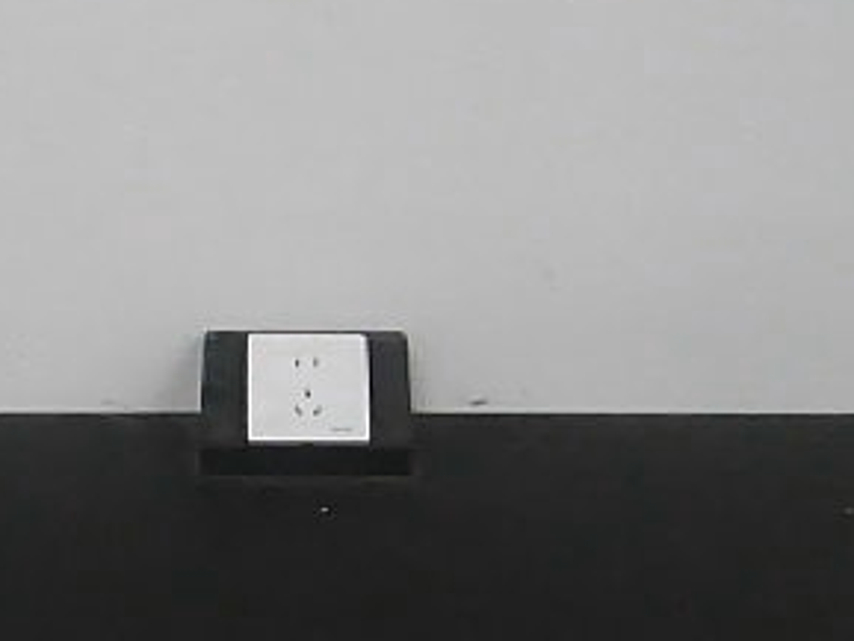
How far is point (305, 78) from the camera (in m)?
0.977
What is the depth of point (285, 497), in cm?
98.1
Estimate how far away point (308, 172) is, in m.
1.006
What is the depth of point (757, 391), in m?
1.081
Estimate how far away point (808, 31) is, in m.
0.973
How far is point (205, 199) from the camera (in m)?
1.013
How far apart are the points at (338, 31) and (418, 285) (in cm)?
19.2
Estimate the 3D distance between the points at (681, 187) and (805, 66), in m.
0.113
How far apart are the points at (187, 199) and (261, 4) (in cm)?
14.5
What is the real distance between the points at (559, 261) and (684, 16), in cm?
18.5
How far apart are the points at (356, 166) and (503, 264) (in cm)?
12.8
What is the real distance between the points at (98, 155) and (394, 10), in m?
0.222
